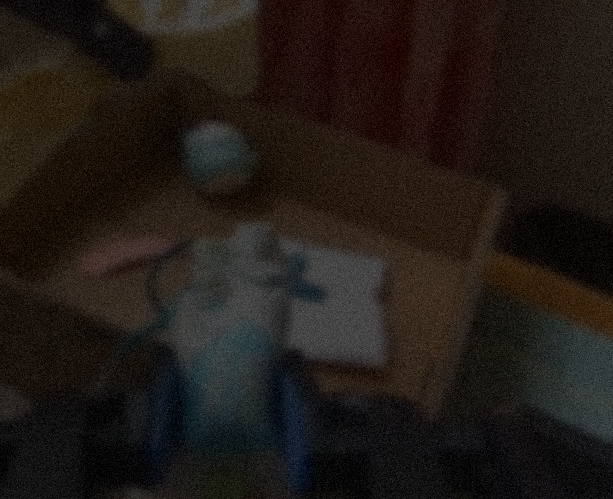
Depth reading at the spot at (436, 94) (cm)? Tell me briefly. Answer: About 92.3 cm from the camera.
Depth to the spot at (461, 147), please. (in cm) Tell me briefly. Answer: Approximately 104.2 cm.
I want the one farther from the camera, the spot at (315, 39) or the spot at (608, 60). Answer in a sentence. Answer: The spot at (608, 60) is more distant.
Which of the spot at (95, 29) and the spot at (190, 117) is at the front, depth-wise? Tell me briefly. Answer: Closer: the spot at (95, 29)
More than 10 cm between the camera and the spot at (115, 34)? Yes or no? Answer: yes
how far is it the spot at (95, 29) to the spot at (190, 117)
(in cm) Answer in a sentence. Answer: I'd say 30.2 cm.
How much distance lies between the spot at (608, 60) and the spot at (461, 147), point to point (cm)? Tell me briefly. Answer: Straight line: 35.2 cm.
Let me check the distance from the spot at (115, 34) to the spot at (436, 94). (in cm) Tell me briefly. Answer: Roughly 78.2 cm in a straight line.
